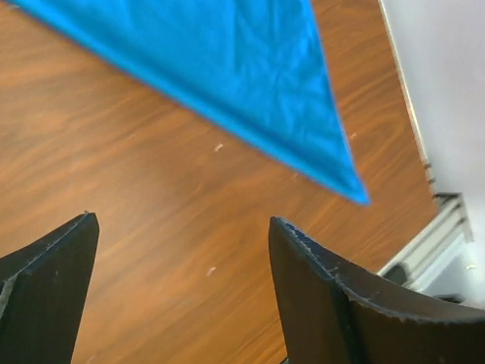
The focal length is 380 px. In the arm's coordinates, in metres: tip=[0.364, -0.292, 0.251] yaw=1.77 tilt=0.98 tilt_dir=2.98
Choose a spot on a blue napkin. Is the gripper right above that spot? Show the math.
Blue napkin: pixel (198, 6)
Where the gripper would land: (70, 196)
Offset right in the image: about 0.133 m
Offset up in the image: about 0.211 m
Image right, in the arm's axes = (cos(yaw), sin(yaw)) = (cos(1.77), sin(1.77)) = (-0.198, 0.980)
Image up, in the arm's axes = (-sin(yaw), cos(yaw)) = (-0.980, -0.198)
Move = offset right * image right + offset up * image up = 0.133 * (-0.198, 0.980) + 0.211 * (-0.980, -0.198) = (-0.233, 0.089) m
Goal = tip + move = (0.364, -0.292) + (-0.233, 0.089) = (0.131, -0.203) m
Distance to move = sqrt((-0.233)^2 + 0.089^2) = 0.249 m
Lined up (within 0.02 m)? 0.249 >= 0.02, so no
